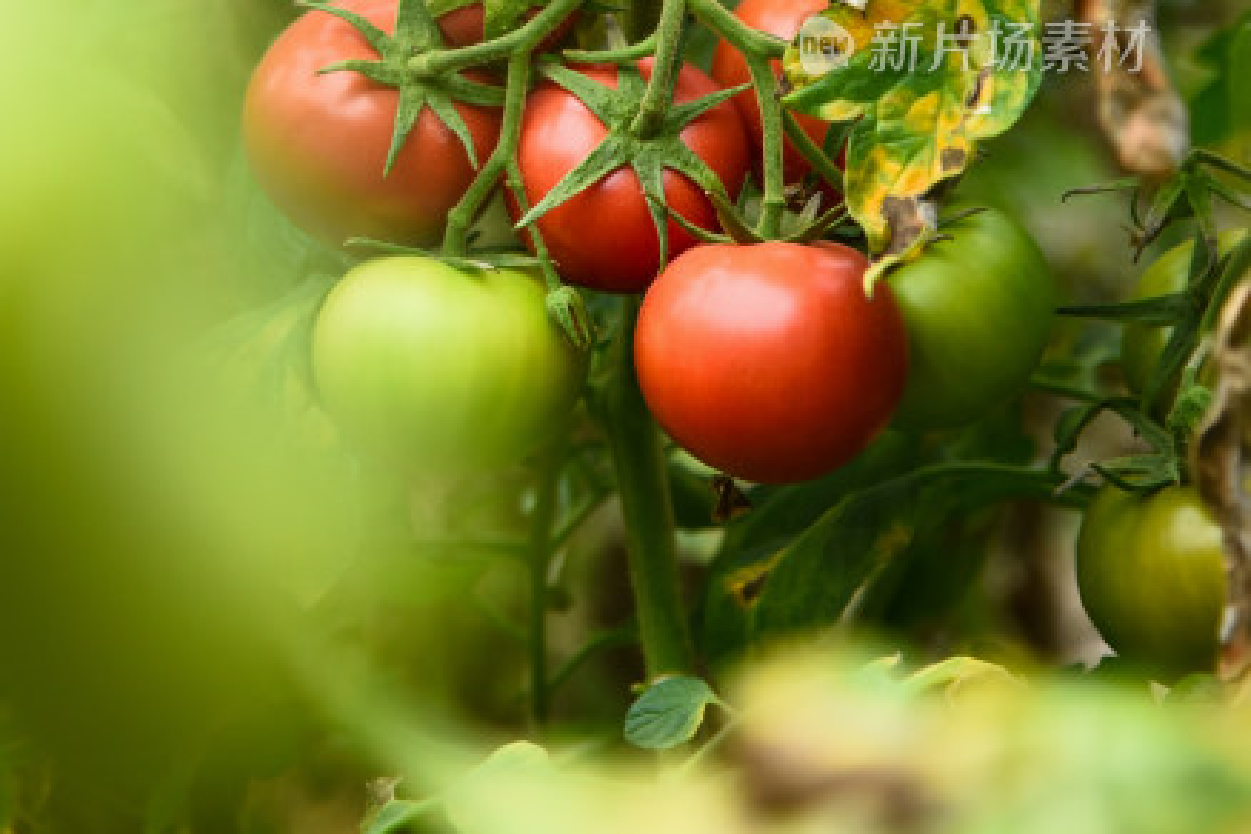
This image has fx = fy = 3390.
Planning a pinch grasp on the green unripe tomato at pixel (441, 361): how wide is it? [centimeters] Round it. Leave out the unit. 7
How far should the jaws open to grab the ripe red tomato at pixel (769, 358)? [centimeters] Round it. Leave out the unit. 7
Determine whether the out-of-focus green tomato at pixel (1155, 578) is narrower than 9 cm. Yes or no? Yes
